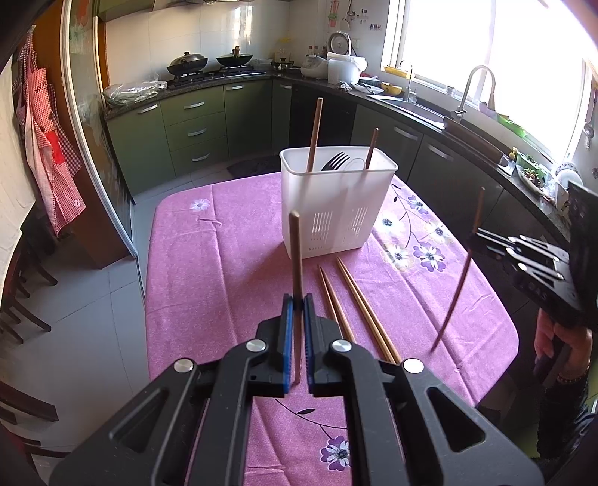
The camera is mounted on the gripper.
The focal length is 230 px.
what's the real distance point (246,260) to point (265,172)
Answer in centimetres. Digits only.
=> 158.4
I'm wondering how far point (247,188) is from point (400,284). Answer in centimetres. Digits only.
=> 35.5
Please report the distance between the lens and point (453,214). Answer in centimetres. Digits only.
=> 81.2
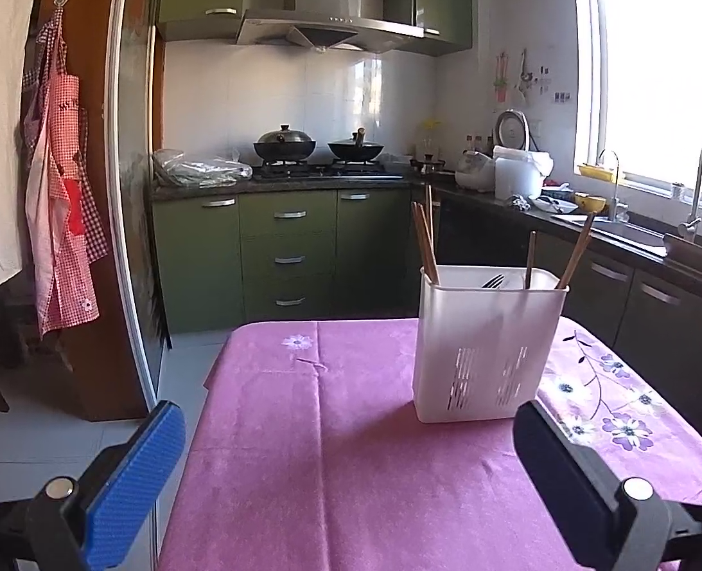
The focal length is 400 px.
what's the real distance point (257,353) to point (125,407)
Answer in centimetres. Digits only.
=> 111.7
I'm wondering how far point (536,525) is from point (322,314). Answer in centimetres. Digits only.
=> 185.5
Please report the distance between the lens and point (512,323). Answer in centimetres. Digits only.
=> 35.1
